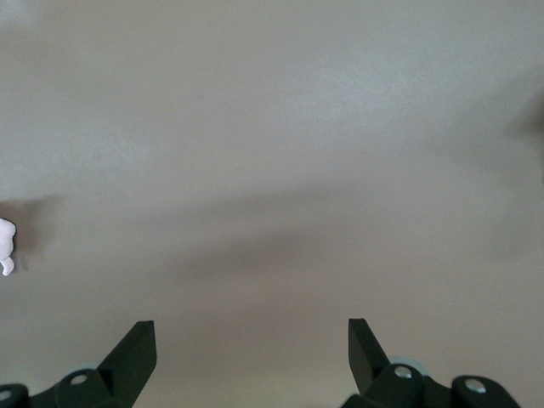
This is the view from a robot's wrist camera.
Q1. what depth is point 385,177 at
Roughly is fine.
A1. 0.55 meters

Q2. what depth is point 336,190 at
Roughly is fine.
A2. 0.56 meters

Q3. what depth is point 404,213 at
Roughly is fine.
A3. 0.55 meters

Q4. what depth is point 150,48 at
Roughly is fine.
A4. 0.55 meters

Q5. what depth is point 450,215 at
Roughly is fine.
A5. 0.55 meters

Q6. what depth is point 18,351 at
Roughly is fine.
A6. 0.72 meters

